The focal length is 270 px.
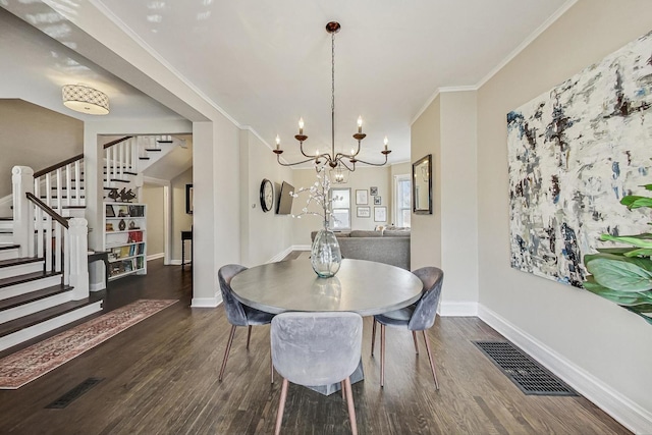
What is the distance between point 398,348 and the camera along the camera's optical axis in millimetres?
2365

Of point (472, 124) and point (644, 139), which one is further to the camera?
point (472, 124)

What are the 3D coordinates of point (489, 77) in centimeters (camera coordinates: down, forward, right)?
(-143, 273, 168)

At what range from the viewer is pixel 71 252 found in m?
3.29

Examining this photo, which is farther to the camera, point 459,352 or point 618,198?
point 459,352

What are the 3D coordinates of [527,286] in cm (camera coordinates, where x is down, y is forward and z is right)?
(59, 226, 171)

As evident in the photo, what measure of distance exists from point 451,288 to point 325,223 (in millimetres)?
1984

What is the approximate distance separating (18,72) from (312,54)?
3070mm

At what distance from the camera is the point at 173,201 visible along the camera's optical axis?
254 inches

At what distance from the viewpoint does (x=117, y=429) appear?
1464mm

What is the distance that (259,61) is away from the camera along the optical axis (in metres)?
2.46

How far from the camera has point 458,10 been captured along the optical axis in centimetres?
185

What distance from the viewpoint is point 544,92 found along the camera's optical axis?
2.03 meters

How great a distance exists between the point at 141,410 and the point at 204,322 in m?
1.36

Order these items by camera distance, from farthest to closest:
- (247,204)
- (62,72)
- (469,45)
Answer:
(247,204) > (62,72) > (469,45)

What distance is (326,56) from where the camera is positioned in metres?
2.39

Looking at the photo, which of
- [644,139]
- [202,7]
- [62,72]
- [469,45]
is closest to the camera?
[644,139]

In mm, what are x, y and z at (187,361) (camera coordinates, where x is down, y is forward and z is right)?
(1172, 2166, -1126)

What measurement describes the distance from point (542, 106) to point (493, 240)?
1.29m

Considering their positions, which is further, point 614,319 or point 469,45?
point 469,45

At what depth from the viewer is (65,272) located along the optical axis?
3.27m

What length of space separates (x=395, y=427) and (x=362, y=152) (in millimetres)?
5522

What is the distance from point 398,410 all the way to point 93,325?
10.4 ft
